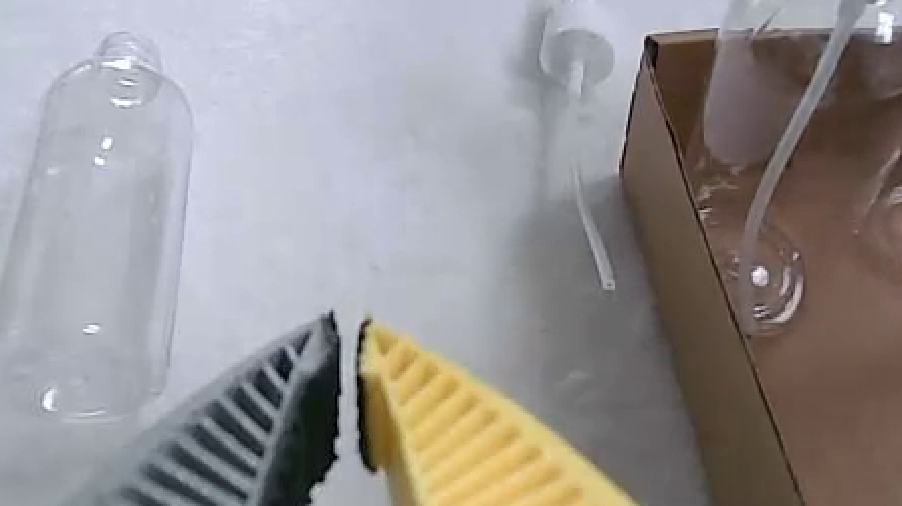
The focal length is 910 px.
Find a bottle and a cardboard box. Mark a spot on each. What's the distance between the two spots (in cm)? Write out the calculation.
Bottle: pixel (85, 307), depth ≈ 24.1 cm
Cardboard box: pixel (874, 438), depth ≈ 21.0 cm
Gap in the image plane ≈ 19.4 cm
Depth gap = 24.1 - 21.0 = 3.1 cm
Straight-line distance = sqrt(gap in the image plane^2 + depth gap^2) = sqrt(19.4^2 + 3.1^2) = 19.6 cm
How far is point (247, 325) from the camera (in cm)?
23.6
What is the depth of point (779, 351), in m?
0.225
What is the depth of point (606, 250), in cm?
24.8
